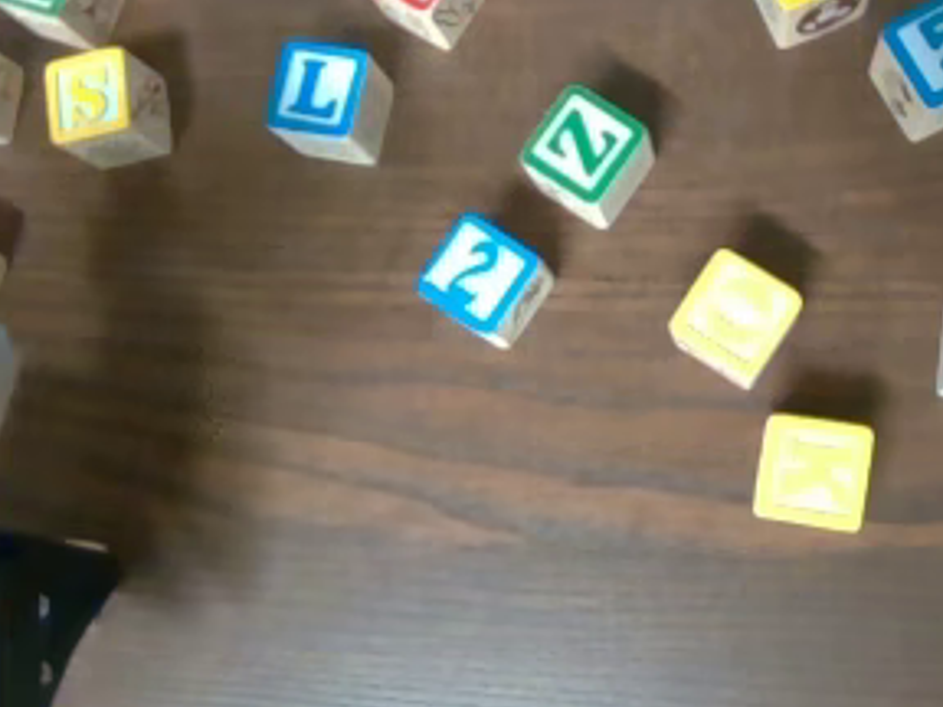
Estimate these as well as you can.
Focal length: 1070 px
Q: If the image were flipped vertically, which would be further left, the yellow cube located at (810, 479) or the blue-framed cube located at (482, 276)?
A: the blue-framed cube
Q: Sorting the yellow cube located at (810, 479) and the blue-framed cube located at (482, 276) by pixel row counted from the top, smallest first, which ends up first in the list: the blue-framed cube located at (482, 276) or the yellow cube located at (810, 479)?
A: the blue-framed cube
